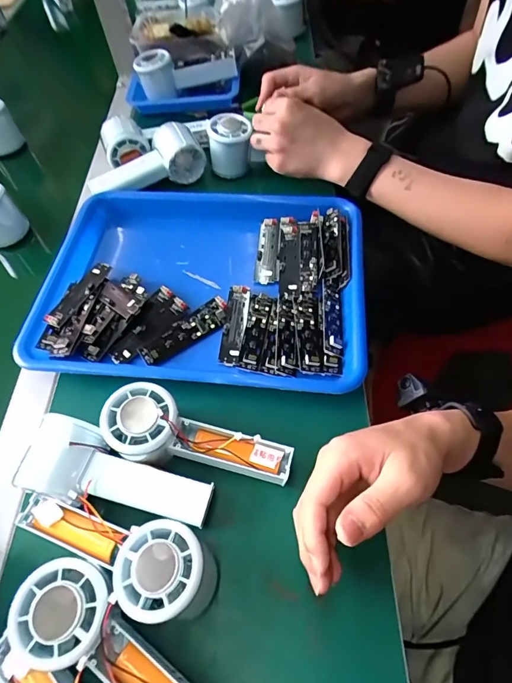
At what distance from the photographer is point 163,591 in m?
0.253

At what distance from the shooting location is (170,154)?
51.5cm

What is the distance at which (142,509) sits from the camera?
12.39 inches

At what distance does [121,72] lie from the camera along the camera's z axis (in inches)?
27.43

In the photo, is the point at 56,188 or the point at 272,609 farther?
the point at 56,188

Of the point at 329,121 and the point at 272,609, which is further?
the point at 329,121

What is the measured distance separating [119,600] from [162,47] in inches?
27.73

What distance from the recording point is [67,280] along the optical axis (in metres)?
0.458

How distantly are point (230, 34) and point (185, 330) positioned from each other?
1.608 ft

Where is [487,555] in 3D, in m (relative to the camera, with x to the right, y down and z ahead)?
(0.242, 0.224, 0.428)

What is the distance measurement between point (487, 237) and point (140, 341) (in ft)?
1.291

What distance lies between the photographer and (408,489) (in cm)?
26.1

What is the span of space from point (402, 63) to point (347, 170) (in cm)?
18.8

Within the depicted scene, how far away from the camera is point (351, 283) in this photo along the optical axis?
0.416 metres

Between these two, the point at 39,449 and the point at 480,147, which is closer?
the point at 39,449

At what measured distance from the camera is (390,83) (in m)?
0.547

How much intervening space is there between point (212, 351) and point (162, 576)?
20.2 centimetres

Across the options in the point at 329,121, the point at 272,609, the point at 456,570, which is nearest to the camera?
the point at 272,609

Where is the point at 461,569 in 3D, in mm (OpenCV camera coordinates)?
(211, 234, 421)

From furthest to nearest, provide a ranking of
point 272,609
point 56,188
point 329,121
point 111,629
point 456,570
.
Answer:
point 56,188, point 329,121, point 456,570, point 272,609, point 111,629

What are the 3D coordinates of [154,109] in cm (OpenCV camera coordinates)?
(-15.4, -35.0, 61.9)

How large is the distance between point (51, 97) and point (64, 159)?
30.4 cm

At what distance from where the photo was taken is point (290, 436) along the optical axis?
1.246ft
